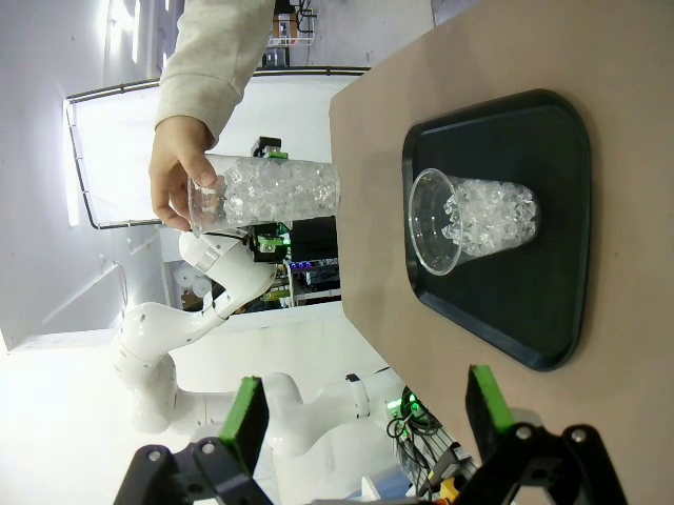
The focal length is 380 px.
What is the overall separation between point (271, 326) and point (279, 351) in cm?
14.7

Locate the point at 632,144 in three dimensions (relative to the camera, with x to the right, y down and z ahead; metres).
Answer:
(0.220, -0.088, 0.210)

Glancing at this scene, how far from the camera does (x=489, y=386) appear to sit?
0.112 m

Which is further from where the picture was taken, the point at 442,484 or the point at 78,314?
the point at 78,314

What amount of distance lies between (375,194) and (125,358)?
60.1cm

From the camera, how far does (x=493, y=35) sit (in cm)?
32.8

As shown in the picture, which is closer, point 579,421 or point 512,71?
point 579,421

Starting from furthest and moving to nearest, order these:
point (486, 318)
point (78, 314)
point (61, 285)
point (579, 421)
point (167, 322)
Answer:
point (78, 314) → point (61, 285) → point (167, 322) → point (486, 318) → point (579, 421)

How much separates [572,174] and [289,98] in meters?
2.312

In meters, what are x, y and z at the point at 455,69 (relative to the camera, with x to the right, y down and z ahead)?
(0.146, -0.238, 0.407)

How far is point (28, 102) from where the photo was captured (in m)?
1.965

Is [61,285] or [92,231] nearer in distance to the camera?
[61,285]

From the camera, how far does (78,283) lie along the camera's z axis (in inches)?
111.76

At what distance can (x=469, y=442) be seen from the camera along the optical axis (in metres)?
0.486

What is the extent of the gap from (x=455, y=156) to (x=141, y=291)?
4920mm

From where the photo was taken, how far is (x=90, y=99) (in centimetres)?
204.4

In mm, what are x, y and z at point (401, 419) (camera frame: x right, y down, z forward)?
(152, 366, 827)

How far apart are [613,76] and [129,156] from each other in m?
2.650

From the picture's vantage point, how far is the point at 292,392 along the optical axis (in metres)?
0.885

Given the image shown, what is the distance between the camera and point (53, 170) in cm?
243.1

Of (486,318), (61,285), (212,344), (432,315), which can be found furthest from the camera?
(61,285)

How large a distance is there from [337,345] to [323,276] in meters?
1.626

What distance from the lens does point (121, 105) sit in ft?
6.970
